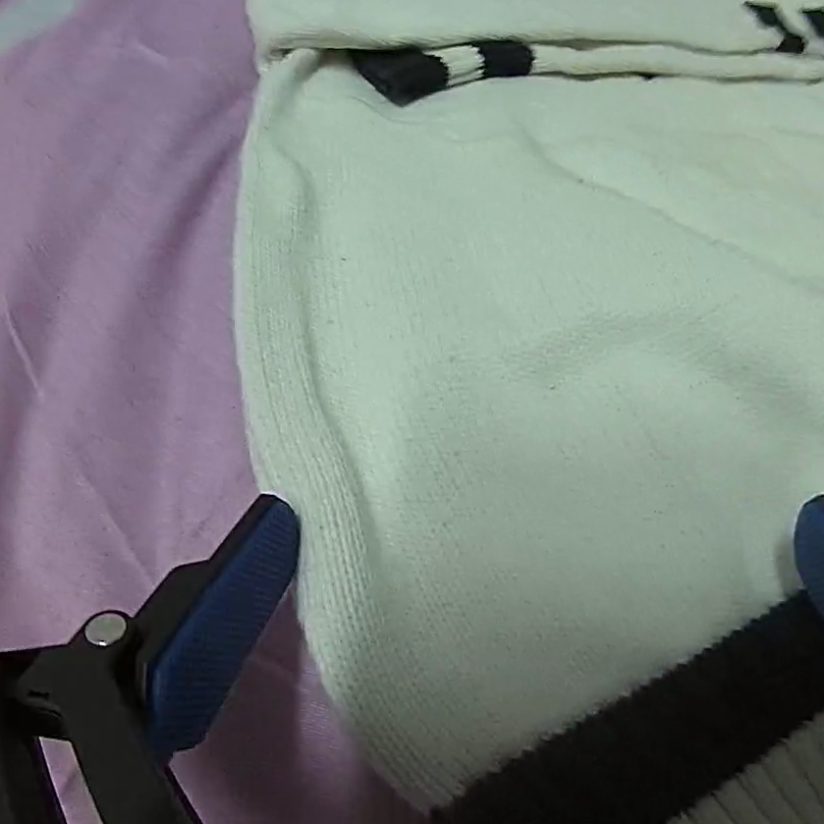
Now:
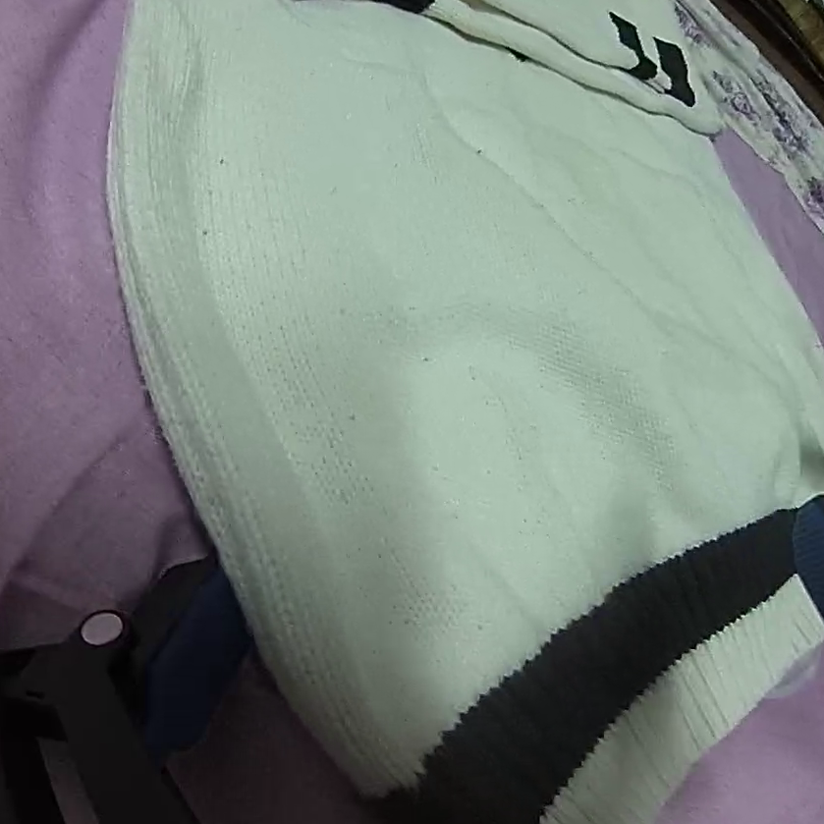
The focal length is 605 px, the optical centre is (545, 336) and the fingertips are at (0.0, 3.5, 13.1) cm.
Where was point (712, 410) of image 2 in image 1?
out of view
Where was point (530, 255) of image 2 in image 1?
[665, 259]
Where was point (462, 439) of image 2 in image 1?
[586, 452]
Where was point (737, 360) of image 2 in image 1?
out of view
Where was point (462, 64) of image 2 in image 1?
[576, 105]
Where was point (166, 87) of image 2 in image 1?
[274, 217]
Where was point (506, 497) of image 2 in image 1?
[640, 503]
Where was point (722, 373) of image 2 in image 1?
out of view
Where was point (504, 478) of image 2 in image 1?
[638, 484]
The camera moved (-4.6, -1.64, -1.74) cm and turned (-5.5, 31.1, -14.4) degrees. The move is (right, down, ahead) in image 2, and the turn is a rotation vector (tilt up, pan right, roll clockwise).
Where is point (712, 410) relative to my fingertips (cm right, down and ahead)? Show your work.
Same point in image 1: out of view, so can't triangulate
Depth by eye ≈ 19.2 cm
Right of the camera ≈ 5.5 cm
Down from the camera ≈ 2.4 cm
From the fingertips = (right, down, depth) − fingertips = (5.5, 2.4, 19.2) − (0.0, 3.5, 13.1) = (5.5, -1.1, 6.1) cm
If I closed now, would that point be between the fingertips? no
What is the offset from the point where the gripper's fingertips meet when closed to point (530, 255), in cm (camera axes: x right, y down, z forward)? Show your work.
Same point in image 1: (665, 259)
Lens distortion: small
Corrected for the turn = (665, 259) rotated by (5.5, -31.1, 14.4) degrees = (354, 185)
Shift in x = 354 − 530 = -176 px
Pixels from centre = 354 − 545 = -191 px
Depth = (focal length × move right − pixels from centre × move ahead) / shift = (605 × (-4.6) − (-191) × (-1.74)) / (-176) = (-2783 − 332.34) / (-176) = -3115.34 / (-176) = 17.7 cm
Right of the camera = (x − centre x) × depth / focal length = (530 − 545) × 17.7 / 605 = -0.4 cm
Down from the camera = (y − centre y) × depth / focal length = (255 − 336) × 17.7 / 605 = -2.4 cm
From the fingertips = (right, down, depth) − fingertips = (-0.4, -2.4, 17.7) − (0.0, 3.5, 13.1) = (-0.4, -5.9, 4.6) cm
If I closed now, would that point be between the fingertips? no
